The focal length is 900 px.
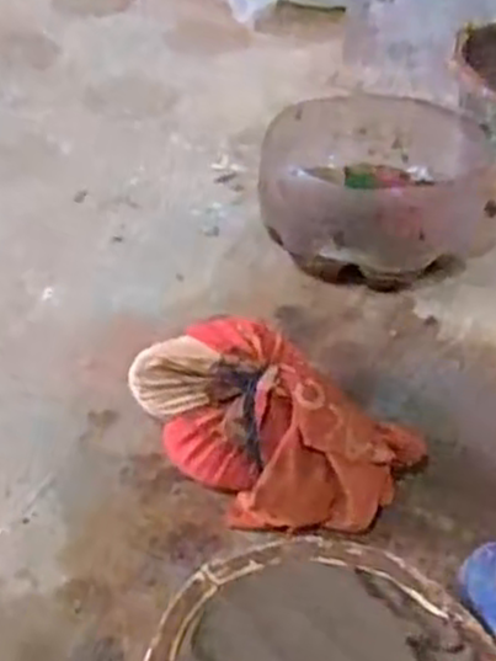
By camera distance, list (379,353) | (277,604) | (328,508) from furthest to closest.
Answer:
1. (379,353)
2. (328,508)
3. (277,604)

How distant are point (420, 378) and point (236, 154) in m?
0.462

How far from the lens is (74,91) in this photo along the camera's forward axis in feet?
4.359

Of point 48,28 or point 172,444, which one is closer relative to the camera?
point 172,444

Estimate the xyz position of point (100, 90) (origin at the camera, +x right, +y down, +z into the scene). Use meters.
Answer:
(-0.220, -0.355, 1.350)

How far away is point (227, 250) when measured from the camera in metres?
1.025

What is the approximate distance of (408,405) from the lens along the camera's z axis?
0.853 metres

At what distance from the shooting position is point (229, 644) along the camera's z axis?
57.5cm

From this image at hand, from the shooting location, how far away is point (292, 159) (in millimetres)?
1134

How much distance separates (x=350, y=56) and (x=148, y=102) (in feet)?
0.977

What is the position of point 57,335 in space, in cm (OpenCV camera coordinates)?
(-19.0, 0.5, 88.3)

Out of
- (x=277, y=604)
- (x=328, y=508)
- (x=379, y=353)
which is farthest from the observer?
(x=379, y=353)

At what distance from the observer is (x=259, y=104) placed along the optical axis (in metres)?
1.347

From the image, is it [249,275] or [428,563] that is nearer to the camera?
[428,563]

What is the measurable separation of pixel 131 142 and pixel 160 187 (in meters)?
0.128

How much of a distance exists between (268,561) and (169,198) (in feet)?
1.935

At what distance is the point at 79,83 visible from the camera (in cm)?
135.0

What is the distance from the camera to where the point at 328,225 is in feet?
3.127

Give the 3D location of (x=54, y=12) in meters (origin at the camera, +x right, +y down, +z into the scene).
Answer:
(-0.322, -0.526, 1.512)

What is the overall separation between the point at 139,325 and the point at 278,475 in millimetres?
280

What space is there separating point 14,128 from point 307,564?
83.8 cm

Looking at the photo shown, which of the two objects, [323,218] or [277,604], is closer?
[277,604]

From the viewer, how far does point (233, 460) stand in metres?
0.717
